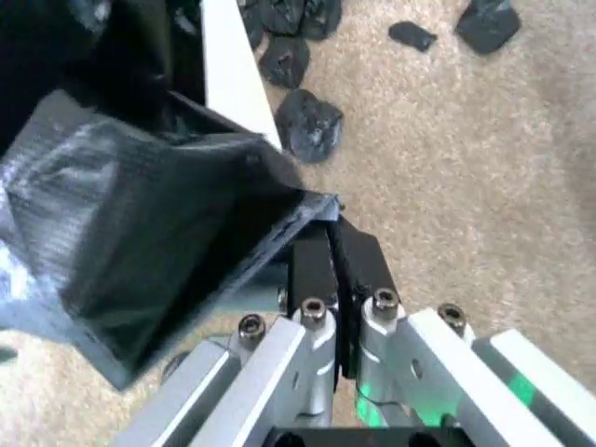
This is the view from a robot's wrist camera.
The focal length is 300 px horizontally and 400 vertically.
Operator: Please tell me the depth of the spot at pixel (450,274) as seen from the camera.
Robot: approx. 303 mm
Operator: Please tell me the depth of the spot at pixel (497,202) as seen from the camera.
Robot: approx. 306 mm
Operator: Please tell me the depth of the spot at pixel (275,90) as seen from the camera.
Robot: approx. 390 mm
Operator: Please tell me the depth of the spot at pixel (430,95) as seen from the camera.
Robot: approx. 342 mm
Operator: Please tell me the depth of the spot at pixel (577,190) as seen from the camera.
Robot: approx. 293 mm
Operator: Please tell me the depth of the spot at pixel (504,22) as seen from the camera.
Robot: approx. 337 mm
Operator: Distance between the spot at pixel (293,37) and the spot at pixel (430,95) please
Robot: approx. 179 mm
